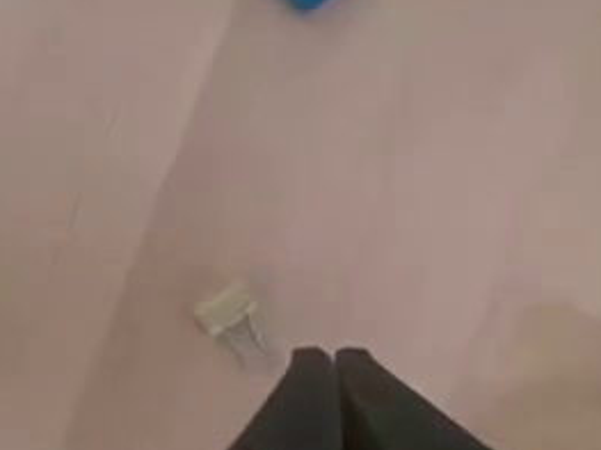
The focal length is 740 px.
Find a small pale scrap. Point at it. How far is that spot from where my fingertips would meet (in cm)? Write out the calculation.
Where the fingertips would meet: at (318, 394), depth ~ 10.9 cm
Small pale scrap: at (227, 311), depth ~ 19.1 cm
Forward = object depth - fingertip depth = 19.1 - 10.9 = 8.2 cm
Right of the fingertips ~ -1.5 cm
Down from the fingertips ~ -0.7 cm
Distance = sqrt(forward**2 + right**2 + down**2) = sqrt(8.2**2 + (-1.5)**2 + (-0.7)**2) = 8.4 cm
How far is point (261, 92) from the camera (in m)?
0.189
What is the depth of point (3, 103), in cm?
18.0
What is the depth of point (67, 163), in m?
0.183
